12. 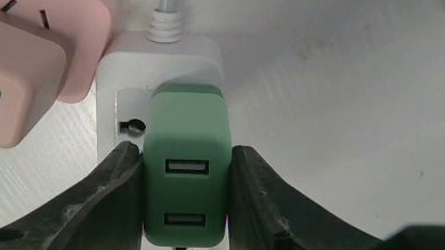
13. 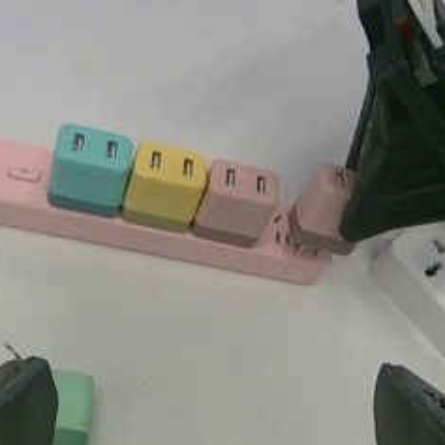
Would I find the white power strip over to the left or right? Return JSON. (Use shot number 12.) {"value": "left"}
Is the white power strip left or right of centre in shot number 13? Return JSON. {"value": "right"}
